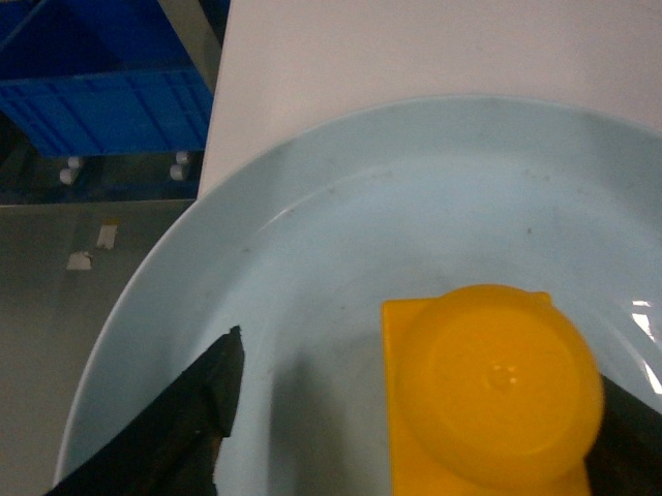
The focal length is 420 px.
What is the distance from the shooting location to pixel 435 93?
146mm

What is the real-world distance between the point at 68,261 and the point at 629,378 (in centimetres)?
113.2

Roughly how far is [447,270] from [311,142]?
54 mm

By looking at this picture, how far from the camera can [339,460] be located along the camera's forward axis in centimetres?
10.3

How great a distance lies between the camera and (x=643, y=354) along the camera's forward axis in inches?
4.09

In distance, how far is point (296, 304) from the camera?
0.388 ft

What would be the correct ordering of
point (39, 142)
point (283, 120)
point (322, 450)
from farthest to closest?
point (39, 142) → point (283, 120) → point (322, 450)

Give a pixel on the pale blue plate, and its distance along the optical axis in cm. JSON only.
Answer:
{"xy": [341, 207], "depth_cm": 12.5}

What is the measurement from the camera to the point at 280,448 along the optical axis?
10.5 cm

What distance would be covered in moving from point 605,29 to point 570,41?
1.4cm

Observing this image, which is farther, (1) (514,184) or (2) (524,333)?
(1) (514,184)

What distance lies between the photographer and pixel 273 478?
10.3 centimetres

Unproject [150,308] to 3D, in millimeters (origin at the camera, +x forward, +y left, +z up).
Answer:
(109, 49, -14)

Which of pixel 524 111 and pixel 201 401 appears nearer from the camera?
pixel 201 401

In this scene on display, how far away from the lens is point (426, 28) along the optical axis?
159mm

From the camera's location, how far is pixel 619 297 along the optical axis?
0.109 meters

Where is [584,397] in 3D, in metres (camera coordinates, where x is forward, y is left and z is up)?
(0.058, -0.035, -0.020)
